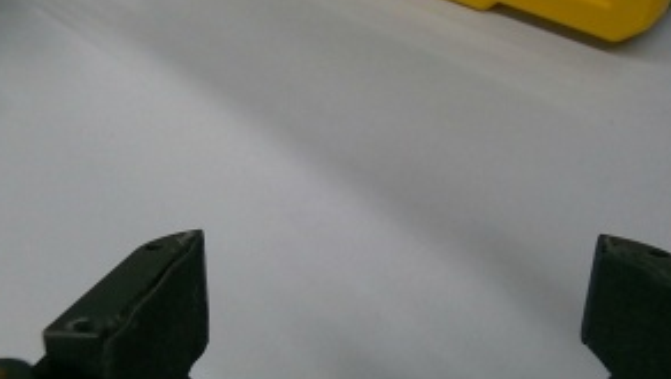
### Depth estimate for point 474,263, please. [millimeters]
170 mm

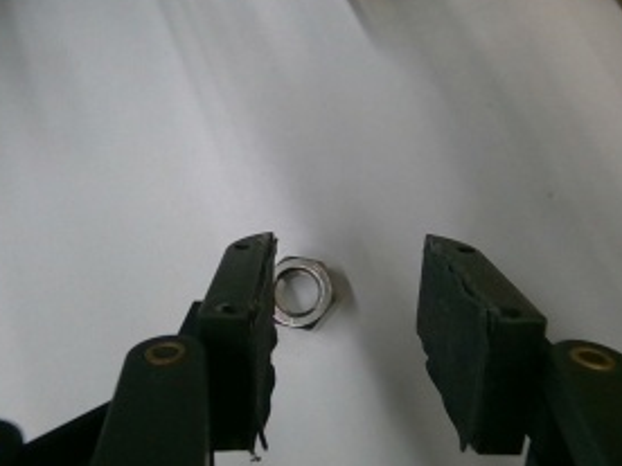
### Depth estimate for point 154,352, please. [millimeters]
70 mm

